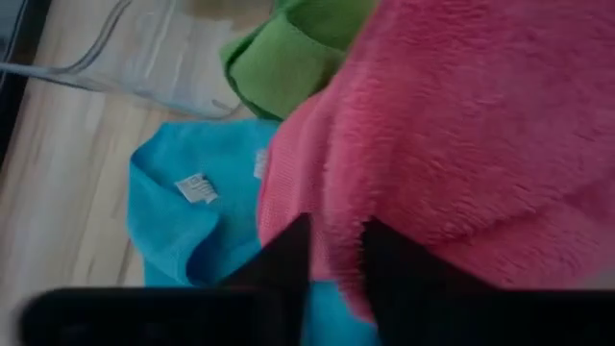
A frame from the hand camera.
Depth check: is the blue towel @ (x=184, y=221) in front of the spot at (x=292, y=123) from the camera's point of view? Reply YES or NO.
NO
Camera distance of the small white tag @ (x=194, y=188)? No need to be exact. Tell me briefly.
Its depth is about 21 cm.
Could you figure out which of the spot at (x=330, y=332) and the spot at (x=454, y=143) is farther away? Tell me briefly.
It's the spot at (x=330, y=332).
What's the depth to the pink towel @ (x=461, y=144)? No need to be exact. Tell me briefly.
Its depth is about 10 cm.
nearer the camera? the spot at (x=579, y=54) or the spot at (x=211, y=40)
Tell me briefly.
The spot at (x=579, y=54), it seems.
Given the spot at (x=101, y=16) and the spot at (x=325, y=160), return the one closer to the camera. Tell me briefly.
The spot at (x=325, y=160), by the look of it.
